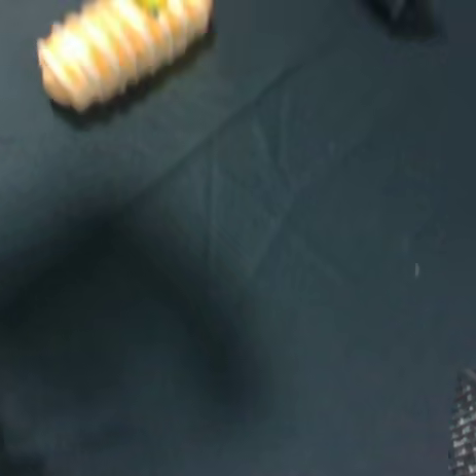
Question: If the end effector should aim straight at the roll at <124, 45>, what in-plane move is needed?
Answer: left 0.045 m, up 0.039 m

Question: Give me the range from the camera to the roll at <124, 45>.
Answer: 0.454 m

